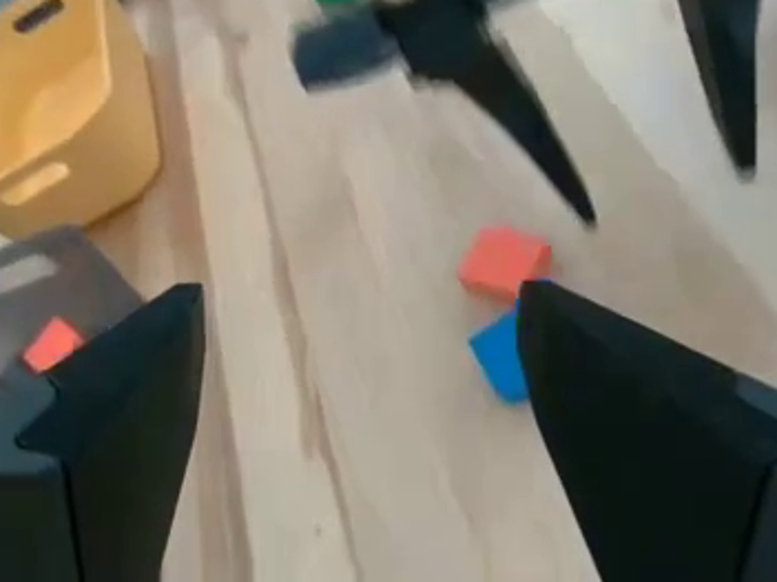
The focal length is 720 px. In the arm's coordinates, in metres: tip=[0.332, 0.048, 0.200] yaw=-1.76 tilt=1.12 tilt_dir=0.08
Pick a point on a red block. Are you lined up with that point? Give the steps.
Red block: at (505, 260)
Where the gripper would land if it went straight down: (594, 576)
Offset right in the picture ~ -0.004 m
Offset up in the picture ~ 0.126 m
Picture right, in the arm's axes = (cos(yaw), sin(yaw)) = (cos(-1.76), sin(-1.76)) = (-0.188, -0.982)
Picture up, in the arm's axes = (-sin(yaw), cos(yaw)) = (0.982, -0.188)
Move = offset right * picture right + offset up * picture up = -0.004 * (-0.188, -0.982) + 0.126 * (0.982, -0.188) = (0.124, -0.020) m
New position = tip + move = (0.332, 0.048) + (0.124, -0.020) = (0.456, 0.028) m
Length of the move = sqrt(0.124**2 + (-0.020)**2) = 0.126 m
Lined up (within 0.02 m)? 0.126 >= 0.02, so no
